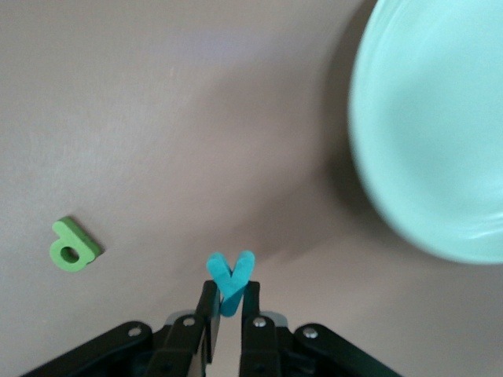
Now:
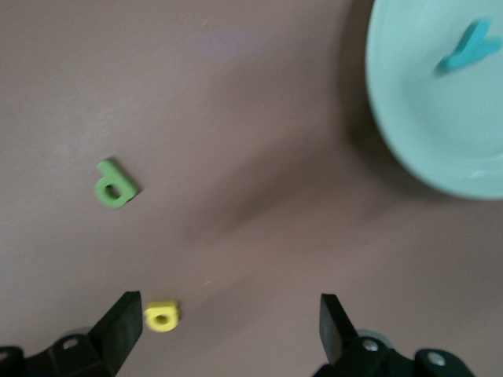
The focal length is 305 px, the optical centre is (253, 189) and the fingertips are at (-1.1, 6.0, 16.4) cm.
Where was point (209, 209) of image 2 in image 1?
[179, 270]
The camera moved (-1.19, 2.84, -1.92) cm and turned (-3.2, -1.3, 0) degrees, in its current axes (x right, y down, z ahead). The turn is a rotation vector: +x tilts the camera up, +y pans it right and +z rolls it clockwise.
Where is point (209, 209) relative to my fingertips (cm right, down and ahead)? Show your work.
Match in image 1: (179, 270)
Lens distortion: small
Corrected for the turn = (179, 270) rotated by (3.2, 1.3, 0) degrees = (187, 252)
Shift in y = 252 - 209 = 43 px
Pixels from centre = 252 - 189 = 63 px
Depth = (focal length * move down - pixels from centre * move ahead) / shift = (305 * 2.84 - 63 * (-1.92)) / 43 = (866.2 - (-120.96)) / 43 = 987.16 / 43 = 23.0 cm
Right of the camera = (x - centre x) * depth / focal length = (209 - 253) * 23.0 / 305 = -3.3 cm
Down from the camera = (y - centre y) * depth / focal length = (209 - 189) * 23.0 / 305 = 1.5 cm
From the fingertips = (right, down, depth) - fingertips = (-3.3, 1.5, 23.0) - (-1.1, 6.0, 16.4) = (-2.2, -4.5, 6.6) cm
Between the fingers? no
